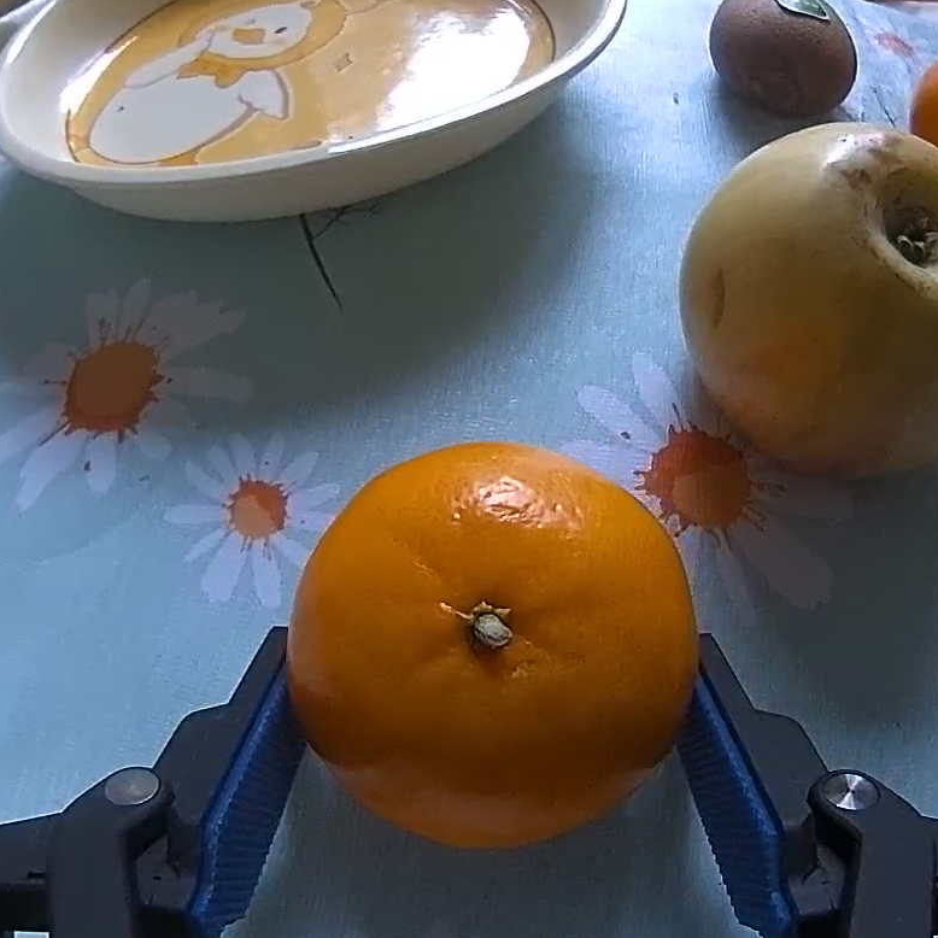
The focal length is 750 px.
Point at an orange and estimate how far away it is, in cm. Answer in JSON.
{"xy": [488, 651], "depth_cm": 8.2}
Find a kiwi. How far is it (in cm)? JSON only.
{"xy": [777, 41], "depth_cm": 18.7}
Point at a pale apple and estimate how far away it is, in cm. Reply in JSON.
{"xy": [850, 275], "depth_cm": 10.8}
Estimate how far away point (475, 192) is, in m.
0.187
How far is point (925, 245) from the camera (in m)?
0.110
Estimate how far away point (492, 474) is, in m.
0.096
